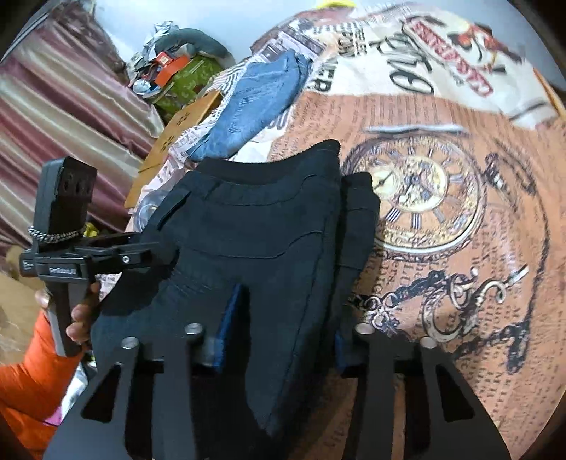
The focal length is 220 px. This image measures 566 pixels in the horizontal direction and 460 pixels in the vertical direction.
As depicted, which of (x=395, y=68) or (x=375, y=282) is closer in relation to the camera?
(x=375, y=282)

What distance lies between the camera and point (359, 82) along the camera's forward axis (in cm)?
22.6

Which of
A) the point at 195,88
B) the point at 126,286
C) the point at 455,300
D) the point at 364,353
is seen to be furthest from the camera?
the point at 195,88

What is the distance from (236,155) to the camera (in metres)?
0.256

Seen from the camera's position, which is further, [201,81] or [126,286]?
[201,81]

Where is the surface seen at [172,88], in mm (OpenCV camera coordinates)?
(-737, -1038, 1165)

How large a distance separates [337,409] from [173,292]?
0.143m

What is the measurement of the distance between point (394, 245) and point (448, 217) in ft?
0.161

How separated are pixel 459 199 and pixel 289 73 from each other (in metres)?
0.405

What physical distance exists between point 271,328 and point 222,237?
0.084 meters

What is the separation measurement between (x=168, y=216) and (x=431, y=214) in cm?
23.3

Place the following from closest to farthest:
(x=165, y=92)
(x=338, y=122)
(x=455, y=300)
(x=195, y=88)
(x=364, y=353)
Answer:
(x=364, y=353) < (x=455, y=300) < (x=338, y=122) < (x=195, y=88) < (x=165, y=92)

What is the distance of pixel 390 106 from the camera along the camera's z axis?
19.8 cm

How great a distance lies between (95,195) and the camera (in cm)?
116.4

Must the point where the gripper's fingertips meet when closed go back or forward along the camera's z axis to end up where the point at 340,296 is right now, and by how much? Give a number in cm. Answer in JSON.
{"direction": "back", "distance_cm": 2.6}

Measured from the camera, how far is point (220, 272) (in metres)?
0.145

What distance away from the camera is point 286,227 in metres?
0.135

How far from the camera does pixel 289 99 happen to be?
0.303 meters

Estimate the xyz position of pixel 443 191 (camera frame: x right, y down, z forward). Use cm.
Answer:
(13.0, -3.4, 13.1)

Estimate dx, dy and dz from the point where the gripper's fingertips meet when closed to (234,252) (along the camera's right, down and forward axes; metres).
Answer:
(-0.030, -0.025, 0.020)

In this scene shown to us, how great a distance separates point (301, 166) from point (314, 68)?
34.4cm

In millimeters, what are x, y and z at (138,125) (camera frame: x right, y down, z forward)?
(-1096, -868, 1318)

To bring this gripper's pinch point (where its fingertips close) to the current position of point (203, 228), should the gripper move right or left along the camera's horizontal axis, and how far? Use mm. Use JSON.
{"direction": "left", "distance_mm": 61}

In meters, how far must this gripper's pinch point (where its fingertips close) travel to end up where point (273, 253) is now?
0.025

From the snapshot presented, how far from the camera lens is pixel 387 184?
16.4cm

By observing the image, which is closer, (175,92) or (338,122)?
(338,122)

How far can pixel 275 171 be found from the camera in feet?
0.559
